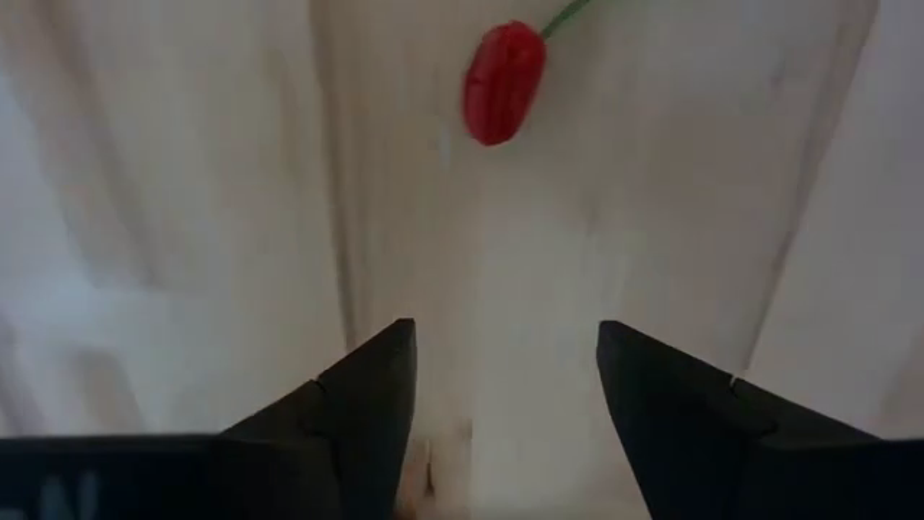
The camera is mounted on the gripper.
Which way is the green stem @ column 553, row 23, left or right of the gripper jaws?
Right.

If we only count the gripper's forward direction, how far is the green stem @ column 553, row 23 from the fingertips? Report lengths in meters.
0.040 m.

